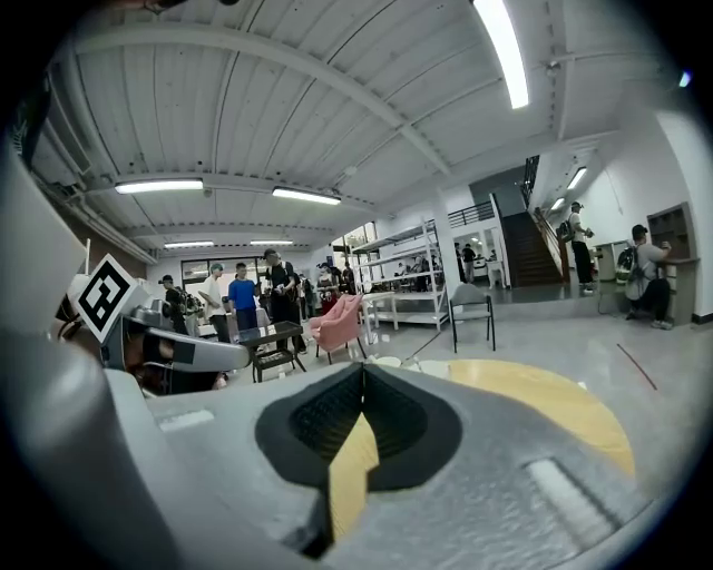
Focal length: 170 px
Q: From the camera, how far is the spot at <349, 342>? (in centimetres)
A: About 301.1 centimetres.
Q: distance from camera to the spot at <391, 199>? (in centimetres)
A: About 377.9 centimetres.
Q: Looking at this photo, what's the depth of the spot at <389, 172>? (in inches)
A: About 111.6 inches.
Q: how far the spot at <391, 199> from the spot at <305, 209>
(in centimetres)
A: About 208.7 centimetres.
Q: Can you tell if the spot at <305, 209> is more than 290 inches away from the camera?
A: No.
